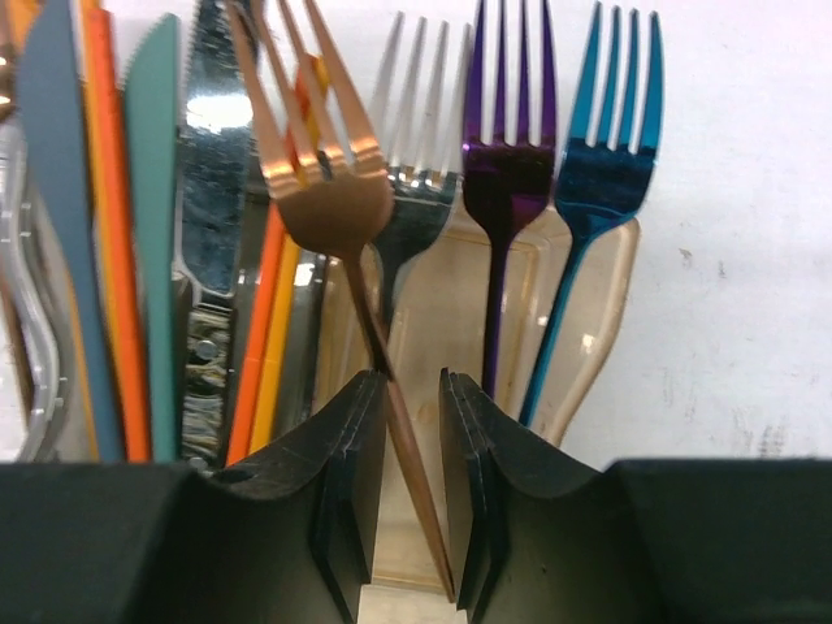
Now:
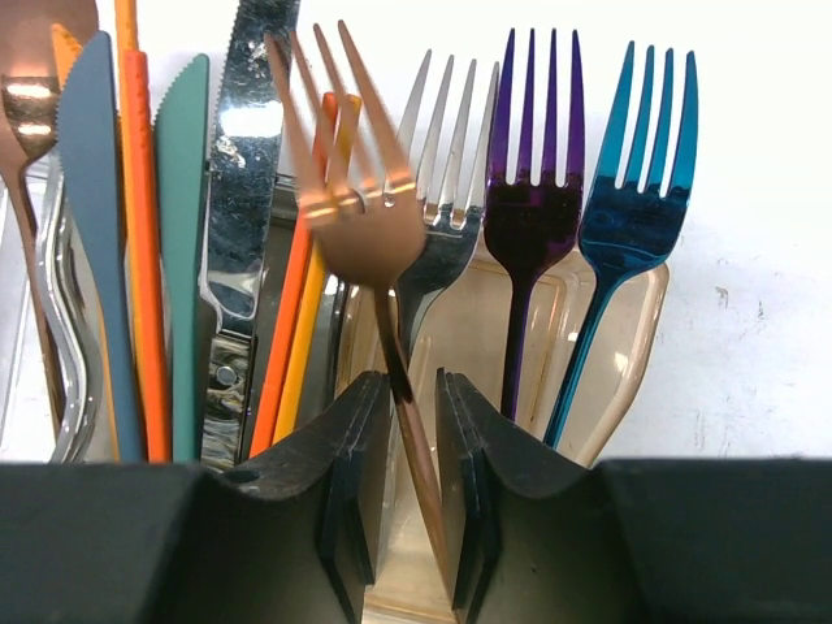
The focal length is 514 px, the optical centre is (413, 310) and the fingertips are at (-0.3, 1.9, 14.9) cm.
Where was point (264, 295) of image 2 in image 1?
[242, 268]
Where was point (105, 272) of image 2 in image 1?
[75, 249]
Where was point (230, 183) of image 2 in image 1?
[204, 151]
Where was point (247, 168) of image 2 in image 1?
[221, 134]
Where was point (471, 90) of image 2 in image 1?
[443, 52]
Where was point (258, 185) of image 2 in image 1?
[233, 152]
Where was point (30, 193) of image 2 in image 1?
out of view
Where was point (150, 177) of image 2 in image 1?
[119, 144]
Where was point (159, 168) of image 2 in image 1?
[128, 135]
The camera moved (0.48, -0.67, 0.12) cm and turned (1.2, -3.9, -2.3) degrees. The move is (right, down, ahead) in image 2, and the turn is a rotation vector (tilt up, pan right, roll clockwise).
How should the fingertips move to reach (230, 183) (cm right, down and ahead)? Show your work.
Match in image 1: (204, 151)
Lens distortion: small
Corrected for the turn = (204, 151) rotated by (-1.2, 3.9, 2.3) degrees = (251, 159)
Shift in y = 159 - 183 = -24 px
Pixels from centre = 159 - 310 = -151 px
Depth = (focal length · move down - pixels from centre · move ahead) / shift = (514 · (-0.67) - (-151) · 0.12) / (-24) = (-344.38 - (-18.12)) / (-24) = -326.26 / (-24) = 13.6 cm
Right of the camera = (x - centre x) · depth / focal length = (230 - 413) · 13.6 / 514 = -4.8 cm
Down from the camera = (y - centre y) · depth / focal length = (183 - 310) · 13.6 / 514 = -3.4 cm
From the fingertips = (right, down, depth) - fingertips = (-4.8, -3.4, 13.6) - (-0.3, 1.9, 14.9) = (-4.5, -5.3, -1.3) cm
Would closing now pinch that exact spot? no
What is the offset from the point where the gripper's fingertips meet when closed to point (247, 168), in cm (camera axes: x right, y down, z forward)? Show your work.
Match in image 1: (221, 134)
Lens distortion: small
Corrected for the turn = (221, 134) rotated by (-1.2, 3.9, 2.3) degrees = (268, 143)
Shift in y = 143 - 168 = -25 px
Pixels from centre = 143 - 310 = -167 px
Depth = (focal length · move down - pixels from centre · move ahead) / shift = (514 · (-0.67) - (-167) · 0.12) / (-25) = (-344.38 - (-20.04)) / (-25) = -324.34 / (-25) = 13.0 cm
Right of the camera = (x - centre x) · depth / focal length = (247 - 413) · 13.0 / 514 = -4.2 cm
Down from the camera = (y - centre y) · depth / focal length = (168 - 310) · 13.0 / 514 = -3.6 cm
From the fingertips = (right, down, depth) - fingertips = (-4.2, -3.6, 13.0) - (-0.3, 1.9, 14.9) = (-3.9, -5.5, -1.9) cm
Would closing now pinch that exact spot? no
